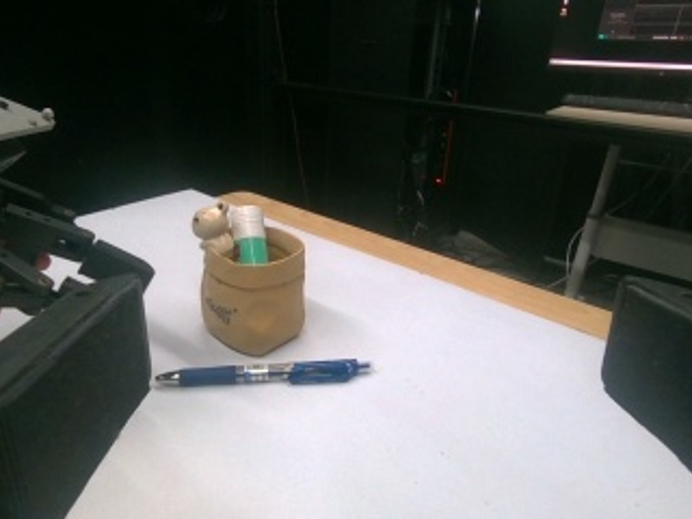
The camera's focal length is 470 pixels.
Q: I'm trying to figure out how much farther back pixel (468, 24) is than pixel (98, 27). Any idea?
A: 911 mm
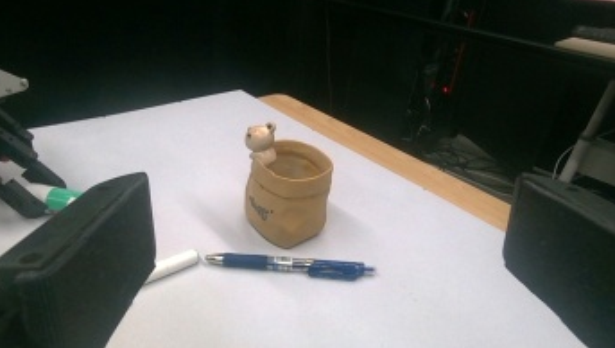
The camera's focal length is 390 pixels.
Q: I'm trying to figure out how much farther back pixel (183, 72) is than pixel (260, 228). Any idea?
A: 887 mm
